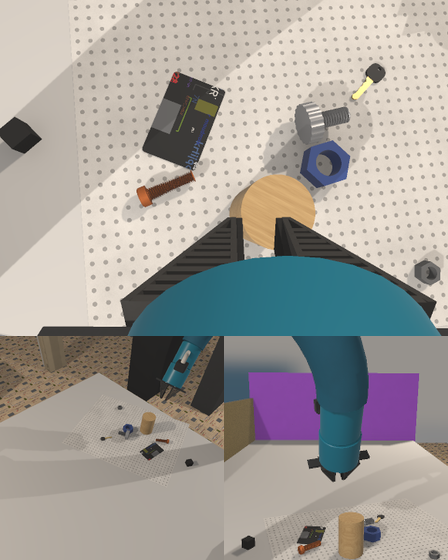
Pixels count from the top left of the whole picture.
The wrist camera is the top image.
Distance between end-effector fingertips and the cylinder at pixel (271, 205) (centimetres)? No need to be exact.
It measures 10 cm.

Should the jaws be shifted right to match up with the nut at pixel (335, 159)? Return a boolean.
True

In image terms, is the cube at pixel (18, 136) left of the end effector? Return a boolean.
True

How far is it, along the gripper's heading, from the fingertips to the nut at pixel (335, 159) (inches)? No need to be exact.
About 7 in.

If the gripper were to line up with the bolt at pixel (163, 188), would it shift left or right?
The answer is left.

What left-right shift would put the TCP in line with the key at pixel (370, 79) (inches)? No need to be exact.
Estimate: 5 in right.

